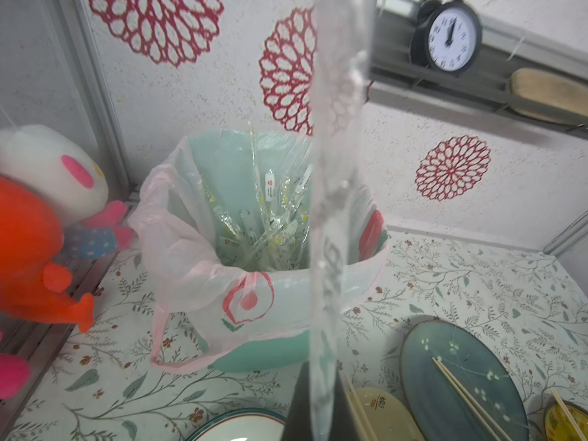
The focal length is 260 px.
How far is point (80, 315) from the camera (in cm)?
33.7
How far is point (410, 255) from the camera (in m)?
0.616
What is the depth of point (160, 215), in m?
0.197
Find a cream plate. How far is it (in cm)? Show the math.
Position in the image: (400, 436)
Edges: (375, 433), (411, 415)
Span in pixels = sqrt((411 - 375)^2 + (433 - 415)^2) = 40 px
True span ≈ 5.7 cm
Depth = focal length * true span / span in pixels = 260 * 5.7 / 40 = 37.0 cm
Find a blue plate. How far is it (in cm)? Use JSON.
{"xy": [451, 428], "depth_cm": 38.0}
